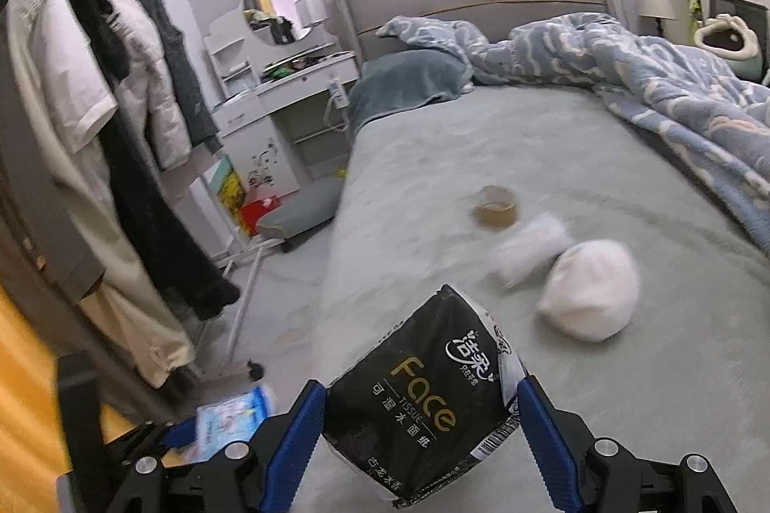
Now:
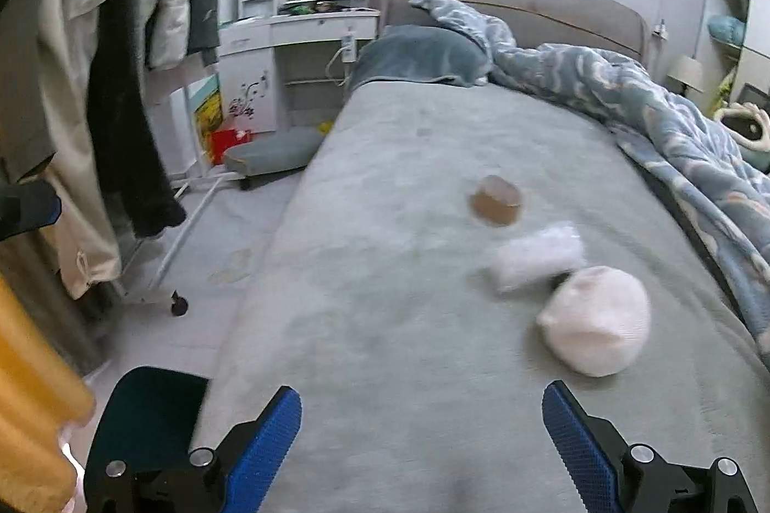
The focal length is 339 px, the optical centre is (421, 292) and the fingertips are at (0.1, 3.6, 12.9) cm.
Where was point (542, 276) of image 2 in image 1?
[536, 267]
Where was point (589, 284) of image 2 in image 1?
[569, 266]
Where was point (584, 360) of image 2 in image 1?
[581, 330]
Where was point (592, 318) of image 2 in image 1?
[575, 297]
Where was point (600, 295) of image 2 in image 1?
[579, 274]
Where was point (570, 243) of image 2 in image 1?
[550, 231]
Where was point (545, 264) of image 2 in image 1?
[533, 256]
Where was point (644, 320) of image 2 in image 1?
[631, 281]
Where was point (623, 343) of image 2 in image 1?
[612, 310]
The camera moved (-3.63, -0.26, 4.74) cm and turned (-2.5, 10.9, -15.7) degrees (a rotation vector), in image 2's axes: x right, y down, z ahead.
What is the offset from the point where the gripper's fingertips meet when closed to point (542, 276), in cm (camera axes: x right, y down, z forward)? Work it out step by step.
Match in image 1: (536, 267)
Lens distortion: small
Without the rotation = (536, 267) rotated by (2.5, -10.9, 15.7) degrees = (473, 276)
Shift in x = 473 - 542 = -69 px
Pixels from centre = 473 - 421 = 52 px
Depth = (focal length × move right - pixels from centre × move ahead) / shift = (339 × (-3.63) - 52 × 4.74) / (-69) = (-1230.57 - 246.48) / (-69) = -1477.05 / (-69) = 21.4 cm
Right of the camera ≈ 8.0 cm
Down from the camera ≈ -1.0 cm
Offset = (right, down, depth) - fingertips = (8.0, -1.0, 21.4) - (0.1, 3.6, 12.9) = (7.9, -4.6, 8.5) cm
Between the fingers? no
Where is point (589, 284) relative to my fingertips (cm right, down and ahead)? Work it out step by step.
Match in image 1: (569, 266)
Lens distortion: small
Without the rotation = (569, 266) rotated by (2.5, -10.9, 15.7) degrees = (502, 283)
Shift in x = 502 - 589 = -87 px
Pixels from centre = 502 - 421 = 81 px
Depth = (focal length × move right - pixels from centre × move ahead) / shift = (339 × (-3.63) - 81 × 4.74) / (-87) = (-1230.57 - 383.94) / (-87) = -1614.51 / (-87) = 18.6 cm
Right of the camera ≈ 10.2 cm
Down from the camera ≈ -0.5 cm
Offset = (right, down, depth) - fingertips = (10.2, -0.5, 18.6) - (0.1, 3.6, 12.9) = (10.1, -4.1, 5.7) cm
Between the fingers? no
